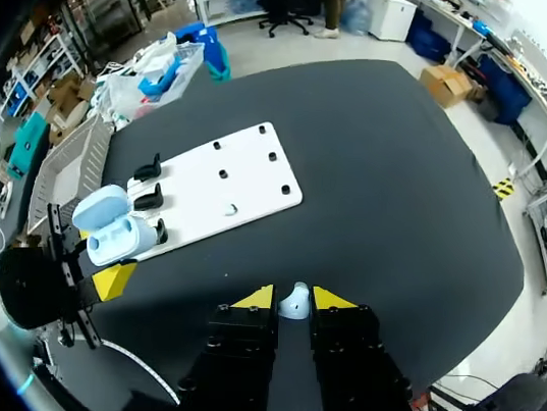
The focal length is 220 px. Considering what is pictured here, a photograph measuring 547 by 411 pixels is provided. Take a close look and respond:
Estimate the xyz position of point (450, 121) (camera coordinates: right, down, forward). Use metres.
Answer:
(0.400, -0.196, 0.340)

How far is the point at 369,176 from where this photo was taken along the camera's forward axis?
0.311m

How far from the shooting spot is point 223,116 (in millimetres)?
389

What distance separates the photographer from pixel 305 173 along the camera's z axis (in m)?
0.324

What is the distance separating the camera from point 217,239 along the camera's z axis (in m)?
0.302

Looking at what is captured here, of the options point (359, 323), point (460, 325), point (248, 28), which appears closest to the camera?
point (359, 323)

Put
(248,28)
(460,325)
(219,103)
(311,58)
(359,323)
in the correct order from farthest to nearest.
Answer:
(248,28) → (311,58) → (219,103) → (460,325) → (359,323)

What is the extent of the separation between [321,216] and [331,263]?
6.8cm

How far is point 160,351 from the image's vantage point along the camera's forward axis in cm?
24.6

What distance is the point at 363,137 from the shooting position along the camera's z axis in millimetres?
339

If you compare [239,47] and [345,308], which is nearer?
[345,308]

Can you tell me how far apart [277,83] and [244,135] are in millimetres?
167

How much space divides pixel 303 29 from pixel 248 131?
7.787 ft

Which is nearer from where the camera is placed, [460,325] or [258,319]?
[258,319]

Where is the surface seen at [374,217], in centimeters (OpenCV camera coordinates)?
(14.6, 1.8, 28.7)

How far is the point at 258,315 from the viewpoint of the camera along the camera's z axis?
8.6cm

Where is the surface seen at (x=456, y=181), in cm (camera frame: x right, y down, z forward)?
(33.7, -4.7, 29.0)

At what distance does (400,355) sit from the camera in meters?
0.209

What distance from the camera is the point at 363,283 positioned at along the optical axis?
25.7cm

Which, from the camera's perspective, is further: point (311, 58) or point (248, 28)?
point (248, 28)

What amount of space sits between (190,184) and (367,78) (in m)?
0.443

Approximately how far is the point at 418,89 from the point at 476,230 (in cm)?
36.3

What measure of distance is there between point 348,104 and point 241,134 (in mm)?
216
